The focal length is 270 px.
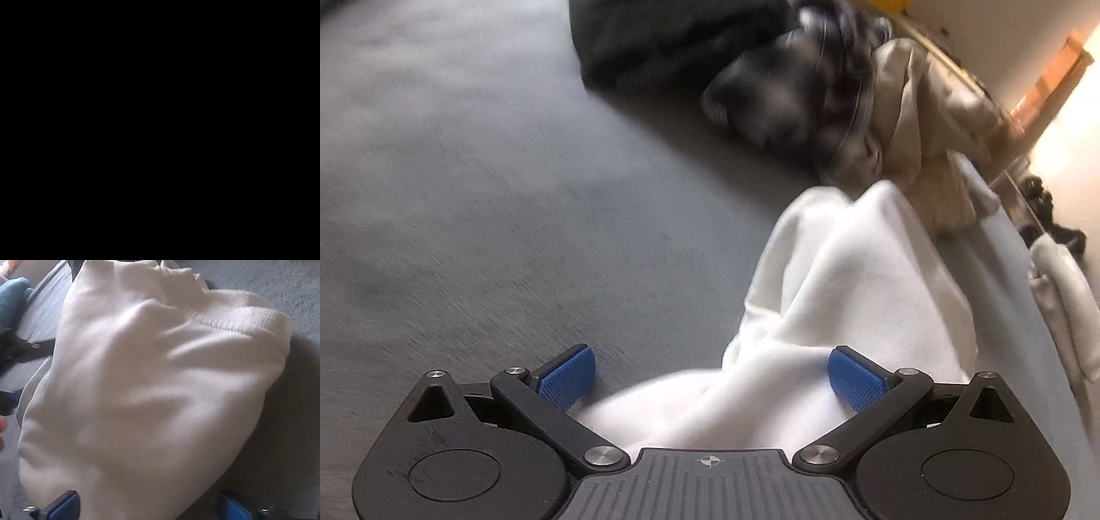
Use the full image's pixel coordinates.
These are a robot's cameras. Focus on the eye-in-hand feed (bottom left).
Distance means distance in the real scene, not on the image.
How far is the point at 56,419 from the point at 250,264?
8.45 inches

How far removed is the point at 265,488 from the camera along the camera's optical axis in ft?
0.441

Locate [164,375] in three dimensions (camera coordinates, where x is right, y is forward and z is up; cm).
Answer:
(0.3, 16.6, 0.9)

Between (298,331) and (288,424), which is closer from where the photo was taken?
(288,424)

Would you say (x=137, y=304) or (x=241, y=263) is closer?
(x=137, y=304)

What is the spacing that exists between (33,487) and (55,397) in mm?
74

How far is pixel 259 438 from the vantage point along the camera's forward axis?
151 millimetres

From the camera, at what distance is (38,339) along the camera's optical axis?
22.15 inches

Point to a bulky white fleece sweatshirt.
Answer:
(152, 398)

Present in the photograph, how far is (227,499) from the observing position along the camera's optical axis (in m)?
0.110

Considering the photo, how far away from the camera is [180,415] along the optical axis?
0.150 meters

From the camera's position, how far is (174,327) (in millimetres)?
184

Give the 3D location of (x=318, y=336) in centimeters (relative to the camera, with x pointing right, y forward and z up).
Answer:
(10.2, 15.5, 3.8)

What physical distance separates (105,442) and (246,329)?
10.3cm

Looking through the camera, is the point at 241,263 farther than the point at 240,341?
Yes

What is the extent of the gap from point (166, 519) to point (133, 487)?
0.027 m

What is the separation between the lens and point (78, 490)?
16.5 cm

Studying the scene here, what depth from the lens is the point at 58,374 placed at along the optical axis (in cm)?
19.1
